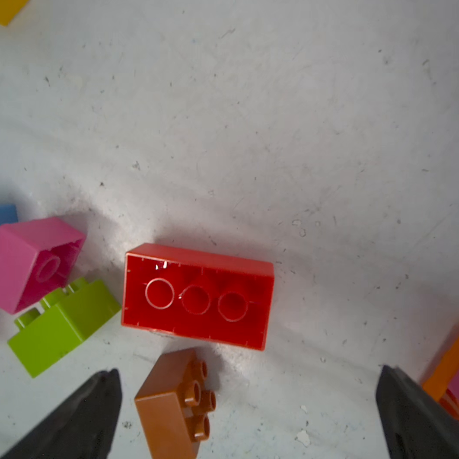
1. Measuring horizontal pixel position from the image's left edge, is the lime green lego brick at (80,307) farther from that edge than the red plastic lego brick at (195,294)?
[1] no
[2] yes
1
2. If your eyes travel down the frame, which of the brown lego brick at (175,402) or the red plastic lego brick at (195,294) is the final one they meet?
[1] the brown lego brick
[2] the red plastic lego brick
1
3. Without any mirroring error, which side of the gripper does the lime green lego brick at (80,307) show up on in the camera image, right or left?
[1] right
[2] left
2
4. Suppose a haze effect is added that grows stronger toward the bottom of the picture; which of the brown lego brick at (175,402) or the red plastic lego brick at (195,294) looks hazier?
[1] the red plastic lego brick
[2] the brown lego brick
2
